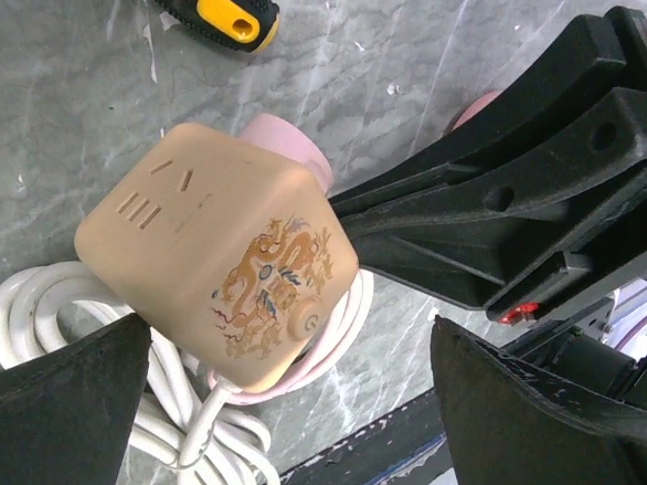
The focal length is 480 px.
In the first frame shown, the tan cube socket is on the left.
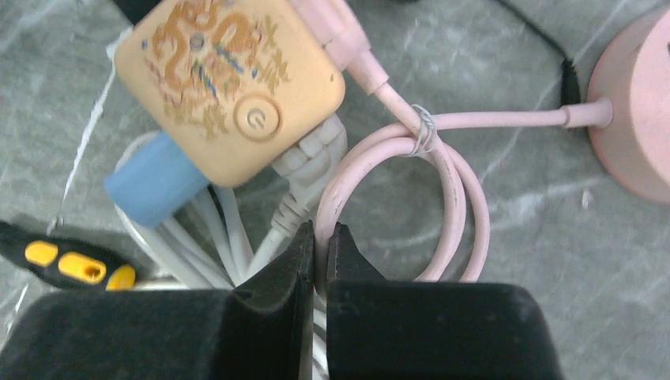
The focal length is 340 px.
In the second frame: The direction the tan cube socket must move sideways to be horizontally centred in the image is right.
